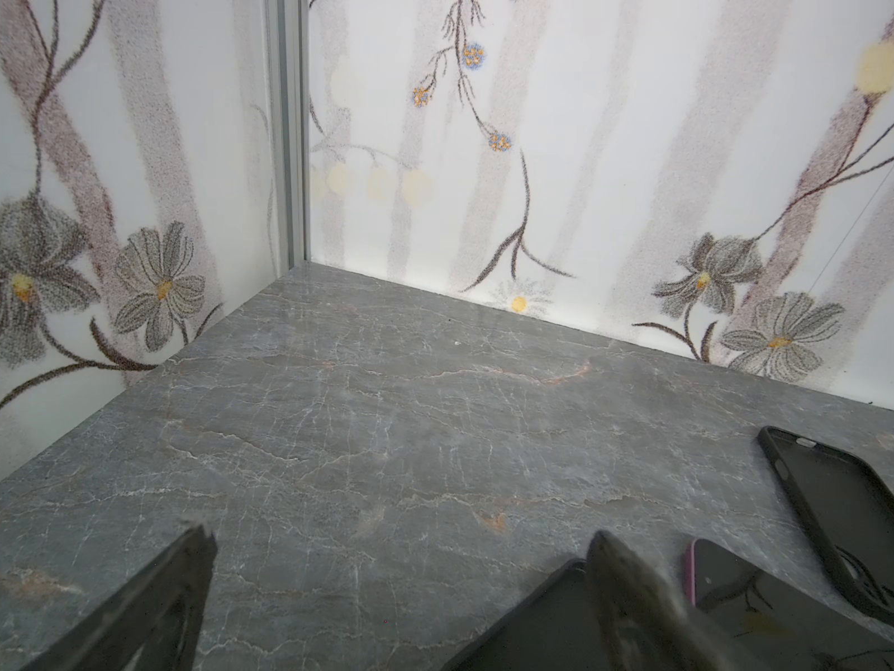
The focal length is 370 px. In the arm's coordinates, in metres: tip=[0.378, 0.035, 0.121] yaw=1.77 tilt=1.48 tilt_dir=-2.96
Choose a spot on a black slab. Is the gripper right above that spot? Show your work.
Black slab: pixel (546, 621)
Where the gripper would land: below the image
Error right in the image: about 0.089 m
Error up in the image: about 0.034 m
Image right, in the arm's axes = (cos(yaw), sin(yaw)) = (cos(1.77), sin(1.77)) = (-0.198, 0.980)
Image up, in the arm's axes = (-sin(yaw), cos(yaw)) = (-0.980, -0.198)
Move = error right * image right + error up * image up = 0.089 * (-0.198, 0.980) + 0.034 * (-0.980, -0.198) = (-0.051, 0.080) m
New position = tip + move = (0.378, 0.035) + (-0.051, 0.080) = (0.327, 0.115) m
Length of the move = sqrt((-0.051)^2 + 0.080^2) = 0.095 m
Lined up (within 0.02 m)? 0.095 >= 0.02, so no
